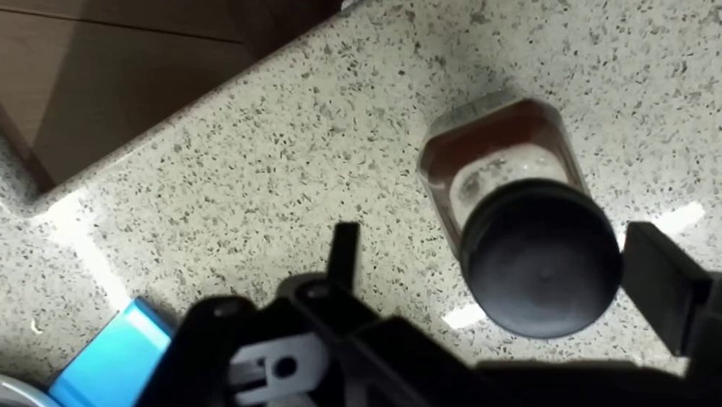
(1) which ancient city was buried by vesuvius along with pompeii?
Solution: herculaneum
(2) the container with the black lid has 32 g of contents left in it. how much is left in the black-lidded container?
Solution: there are 32 g left in it.
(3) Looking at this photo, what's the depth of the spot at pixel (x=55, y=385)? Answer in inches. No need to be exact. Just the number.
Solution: 17
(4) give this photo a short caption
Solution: gripper beside a container on a speckled counter
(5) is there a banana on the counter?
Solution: no, there's no banana on the counter.
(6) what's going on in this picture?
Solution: a black gripper is over a speckled countertop with a black-lidded container between its fingers and a bright blue object near the lower left corner.
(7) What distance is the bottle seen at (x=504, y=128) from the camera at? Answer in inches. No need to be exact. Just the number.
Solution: 8
